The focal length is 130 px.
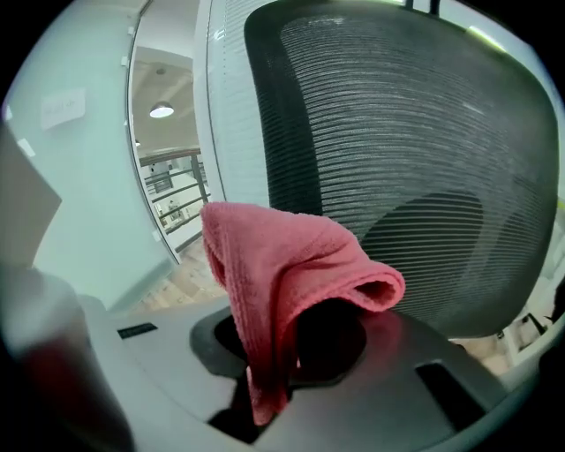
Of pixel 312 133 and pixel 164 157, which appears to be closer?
pixel 312 133

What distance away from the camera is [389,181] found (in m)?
0.096

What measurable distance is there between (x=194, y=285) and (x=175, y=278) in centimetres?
23.2

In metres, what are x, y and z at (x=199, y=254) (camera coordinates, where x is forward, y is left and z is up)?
(1.157, 0.812, -0.309)

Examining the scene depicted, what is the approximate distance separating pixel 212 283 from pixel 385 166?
1.119m

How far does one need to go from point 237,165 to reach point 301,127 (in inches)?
8.96

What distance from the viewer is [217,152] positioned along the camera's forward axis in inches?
11.21

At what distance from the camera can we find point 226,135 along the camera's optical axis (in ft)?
0.852

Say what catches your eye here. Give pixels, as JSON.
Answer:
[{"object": "cloth", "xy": [283, 266]}]

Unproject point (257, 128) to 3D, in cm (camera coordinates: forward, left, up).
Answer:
(23.3, 5.1, 19.1)

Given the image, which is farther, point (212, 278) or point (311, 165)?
point (212, 278)

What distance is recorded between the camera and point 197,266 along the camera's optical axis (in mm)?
1026

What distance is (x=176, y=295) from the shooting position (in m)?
0.762

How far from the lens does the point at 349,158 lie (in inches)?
4.04

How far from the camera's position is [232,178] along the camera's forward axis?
308 mm

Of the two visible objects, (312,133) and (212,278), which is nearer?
(312,133)

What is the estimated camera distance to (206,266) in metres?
1.028

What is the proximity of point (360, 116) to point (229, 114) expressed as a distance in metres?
0.278
